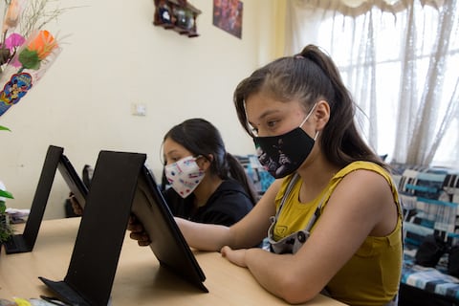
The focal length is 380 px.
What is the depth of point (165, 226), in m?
0.702
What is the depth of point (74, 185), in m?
1.061
